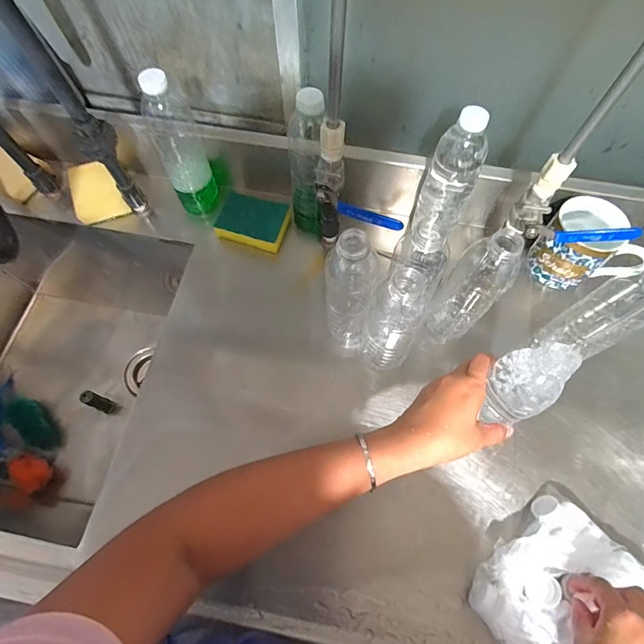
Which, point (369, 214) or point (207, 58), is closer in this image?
point (369, 214)

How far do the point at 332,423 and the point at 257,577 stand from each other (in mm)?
194

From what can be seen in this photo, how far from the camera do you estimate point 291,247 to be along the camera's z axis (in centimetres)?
62.0

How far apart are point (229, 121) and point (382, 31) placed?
31.1 cm

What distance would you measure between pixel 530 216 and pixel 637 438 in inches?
12.58

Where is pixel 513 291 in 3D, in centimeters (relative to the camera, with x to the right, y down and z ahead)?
(28.7, -4.5, 59.1)

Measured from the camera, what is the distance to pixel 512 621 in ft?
1.309

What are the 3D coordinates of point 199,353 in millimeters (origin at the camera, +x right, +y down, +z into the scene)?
(-166, 43, 538)

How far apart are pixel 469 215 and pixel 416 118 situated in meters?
0.168

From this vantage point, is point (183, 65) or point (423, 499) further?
point (183, 65)

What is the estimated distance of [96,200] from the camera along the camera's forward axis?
0.623 metres

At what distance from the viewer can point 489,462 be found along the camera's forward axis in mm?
495

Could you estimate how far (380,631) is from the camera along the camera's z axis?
424mm

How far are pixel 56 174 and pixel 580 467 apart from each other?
0.914 meters

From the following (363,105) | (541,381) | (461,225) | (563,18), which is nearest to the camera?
(541,381)

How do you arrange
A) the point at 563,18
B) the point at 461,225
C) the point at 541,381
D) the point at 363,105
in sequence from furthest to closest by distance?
the point at 461,225 > the point at 363,105 > the point at 563,18 > the point at 541,381

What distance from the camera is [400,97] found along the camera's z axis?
1.896 feet

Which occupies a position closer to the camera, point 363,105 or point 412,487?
point 412,487

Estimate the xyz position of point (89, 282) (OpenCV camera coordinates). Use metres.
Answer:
(-0.611, -0.102, 1.052)

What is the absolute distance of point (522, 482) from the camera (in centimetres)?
48.4

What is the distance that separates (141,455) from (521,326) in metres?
0.535

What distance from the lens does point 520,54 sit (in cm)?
50.0

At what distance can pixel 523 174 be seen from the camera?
1.768 ft
